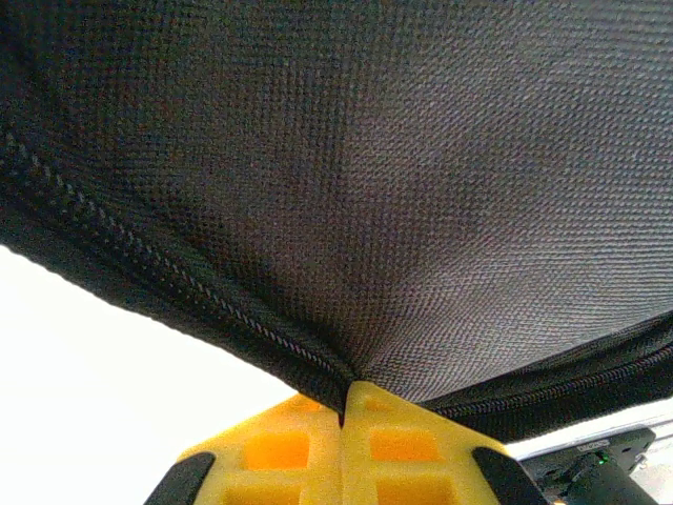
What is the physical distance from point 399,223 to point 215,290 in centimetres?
3.6

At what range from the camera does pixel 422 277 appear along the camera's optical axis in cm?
8.3

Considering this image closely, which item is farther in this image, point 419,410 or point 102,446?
point 102,446

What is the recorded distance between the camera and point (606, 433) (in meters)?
0.427

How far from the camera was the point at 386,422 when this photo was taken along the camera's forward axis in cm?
7.3

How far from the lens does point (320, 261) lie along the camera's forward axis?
0.267ft

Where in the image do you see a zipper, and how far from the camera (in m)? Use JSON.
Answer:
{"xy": [158, 279], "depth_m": 0.073}

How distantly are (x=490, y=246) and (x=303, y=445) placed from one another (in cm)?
5.1

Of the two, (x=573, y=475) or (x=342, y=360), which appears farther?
(x=573, y=475)

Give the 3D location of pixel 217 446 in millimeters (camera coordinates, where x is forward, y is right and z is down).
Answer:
(65, -19, 31)

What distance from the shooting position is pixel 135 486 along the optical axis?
0.224m

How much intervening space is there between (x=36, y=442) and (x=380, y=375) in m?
0.186

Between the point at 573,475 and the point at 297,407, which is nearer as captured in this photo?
the point at 297,407

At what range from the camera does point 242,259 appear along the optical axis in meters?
0.080

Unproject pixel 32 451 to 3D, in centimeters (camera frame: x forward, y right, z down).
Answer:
(19.2, -14.3, 9.4)

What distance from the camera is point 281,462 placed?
73 millimetres

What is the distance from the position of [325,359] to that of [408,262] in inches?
1.04

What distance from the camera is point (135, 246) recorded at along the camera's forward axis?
7.0 centimetres
